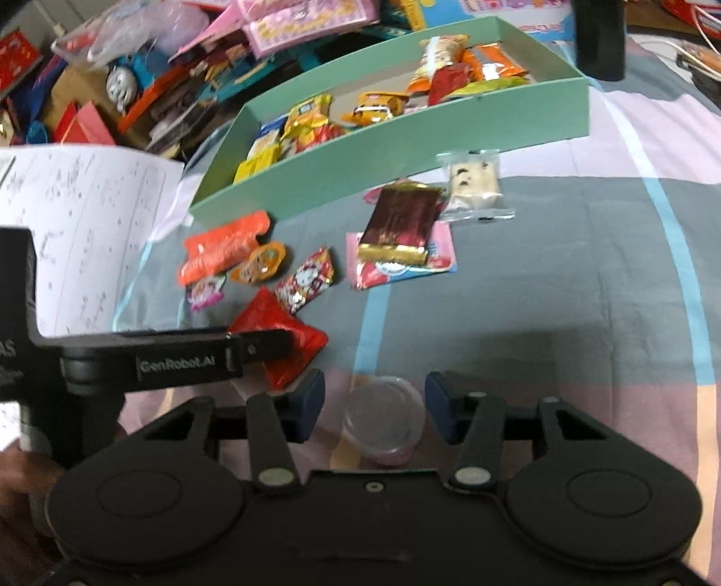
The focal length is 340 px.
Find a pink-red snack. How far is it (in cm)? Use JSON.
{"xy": [311, 279], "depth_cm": 24.4}
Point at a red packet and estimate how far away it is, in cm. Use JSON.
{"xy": [264, 314], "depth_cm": 23.2}
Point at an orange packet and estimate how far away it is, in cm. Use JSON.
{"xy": [489, 64], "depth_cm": 28.8}
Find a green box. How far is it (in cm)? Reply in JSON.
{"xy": [544, 111], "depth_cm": 20.8}
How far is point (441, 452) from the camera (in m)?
0.163
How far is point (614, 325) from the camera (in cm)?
15.4
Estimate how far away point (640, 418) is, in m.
0.125
